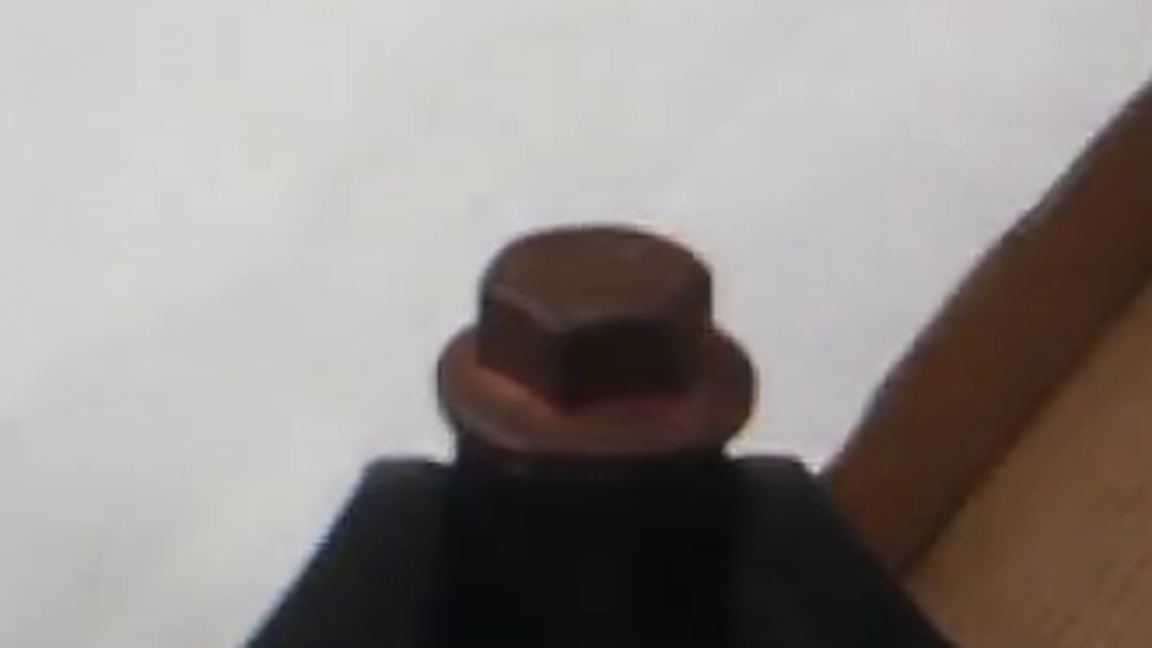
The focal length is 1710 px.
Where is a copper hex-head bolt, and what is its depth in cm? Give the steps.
Position in the image: (593, 359)
Opposite edges: (453, 343), (733, 343)
Apparent size = 733 − 453 = 280 px
Actual size ≈ 1.8 cm
Distance from the camera = focal length × actual size ÷ apparent size = 1710 × 1.8 ÷ 280 = 11.0 cm
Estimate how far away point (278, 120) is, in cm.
45.6
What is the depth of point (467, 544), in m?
0.106
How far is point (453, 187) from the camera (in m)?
0.418
